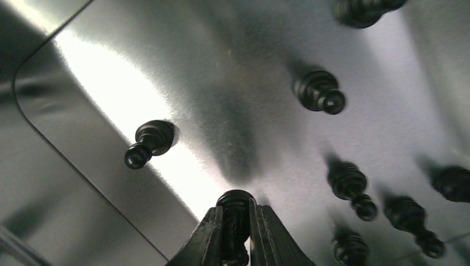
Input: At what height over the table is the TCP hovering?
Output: 22 mm
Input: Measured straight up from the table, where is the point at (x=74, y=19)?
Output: 0 mm
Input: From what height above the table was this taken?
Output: 97 mm
